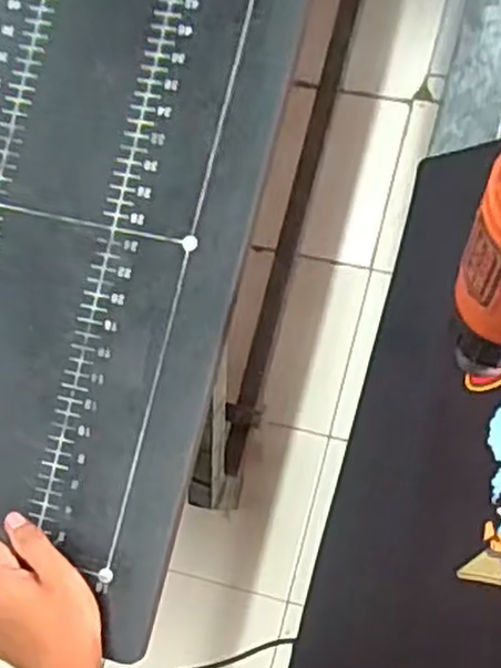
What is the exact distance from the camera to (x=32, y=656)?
19.38 inches

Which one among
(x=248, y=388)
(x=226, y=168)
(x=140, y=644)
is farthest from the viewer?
(x=248, y=388)

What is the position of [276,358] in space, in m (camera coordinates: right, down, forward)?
(0.046, 0.052, 1.443)

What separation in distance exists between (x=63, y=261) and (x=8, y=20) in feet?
0.632

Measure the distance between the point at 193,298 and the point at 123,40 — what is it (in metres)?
0.201

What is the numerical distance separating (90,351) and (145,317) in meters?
0.050

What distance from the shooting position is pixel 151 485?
1.824ft

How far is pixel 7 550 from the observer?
0.514m

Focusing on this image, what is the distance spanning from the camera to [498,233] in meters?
0.366

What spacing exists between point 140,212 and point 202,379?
0.136 m

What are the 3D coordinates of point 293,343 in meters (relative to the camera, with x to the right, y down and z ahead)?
(0.077, 0.026, 1.462)

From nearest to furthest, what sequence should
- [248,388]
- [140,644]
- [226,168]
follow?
1. [140,644]
2. [226,168]
3. [248,388]

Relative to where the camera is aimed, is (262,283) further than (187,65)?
Yes

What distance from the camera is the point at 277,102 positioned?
62.8cm

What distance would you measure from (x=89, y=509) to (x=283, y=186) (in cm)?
98.7

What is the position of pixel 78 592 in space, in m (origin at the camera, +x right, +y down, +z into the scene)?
(-0.120, 0.177, 0.510)

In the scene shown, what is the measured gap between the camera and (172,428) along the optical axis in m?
0.560

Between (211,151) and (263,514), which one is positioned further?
(263,514)

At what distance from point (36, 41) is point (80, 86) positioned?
54mm

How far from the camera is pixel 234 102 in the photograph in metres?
0.617

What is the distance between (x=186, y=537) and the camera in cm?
137.6

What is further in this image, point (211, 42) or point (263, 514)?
point (263, 514)

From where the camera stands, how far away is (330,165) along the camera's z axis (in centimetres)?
151.5
